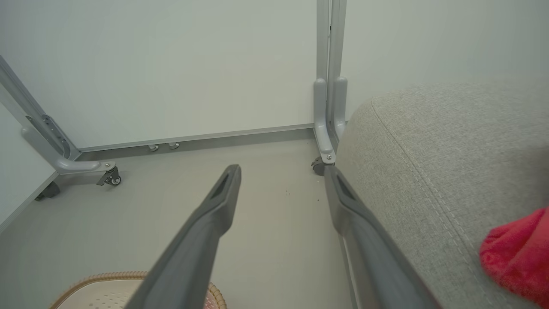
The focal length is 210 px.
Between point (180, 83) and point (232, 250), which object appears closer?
point (232, 250)

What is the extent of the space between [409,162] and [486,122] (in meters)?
0.09

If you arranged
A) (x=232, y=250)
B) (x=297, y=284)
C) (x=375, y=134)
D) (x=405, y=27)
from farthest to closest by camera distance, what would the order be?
1. (x=405, y=27)
2. (x=232, y=250)
3. (x=297, y=284)
4. (x=375, y=134)

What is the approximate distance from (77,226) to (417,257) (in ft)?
2.81

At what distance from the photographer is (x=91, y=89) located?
26.03 inches

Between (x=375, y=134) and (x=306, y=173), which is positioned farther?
(x=306, y=173)

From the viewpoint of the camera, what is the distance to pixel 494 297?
122 millimetres

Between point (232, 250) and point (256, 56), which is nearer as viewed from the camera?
point (232, 250)

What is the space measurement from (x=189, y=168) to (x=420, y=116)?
709mm

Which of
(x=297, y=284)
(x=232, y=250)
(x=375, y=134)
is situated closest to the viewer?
(x=375, y=134)

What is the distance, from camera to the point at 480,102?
239 mm

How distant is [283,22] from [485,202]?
58.3cm

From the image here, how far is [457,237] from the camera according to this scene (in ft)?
0.51

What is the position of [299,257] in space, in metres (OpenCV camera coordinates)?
(0.057, 0.238, 0.476)

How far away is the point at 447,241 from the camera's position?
0.16m

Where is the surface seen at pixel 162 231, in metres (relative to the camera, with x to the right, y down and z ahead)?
(-0.307, 0.214, 0.570)

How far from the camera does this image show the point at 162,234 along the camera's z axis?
562mm

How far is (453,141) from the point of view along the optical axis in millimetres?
208

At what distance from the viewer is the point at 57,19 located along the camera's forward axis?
0.53 m

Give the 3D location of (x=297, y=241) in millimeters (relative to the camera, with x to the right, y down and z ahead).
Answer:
(55, 214, 505)

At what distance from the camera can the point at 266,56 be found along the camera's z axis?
616 millimetres

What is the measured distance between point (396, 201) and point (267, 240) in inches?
14.72

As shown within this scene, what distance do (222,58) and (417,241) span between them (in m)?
0.63
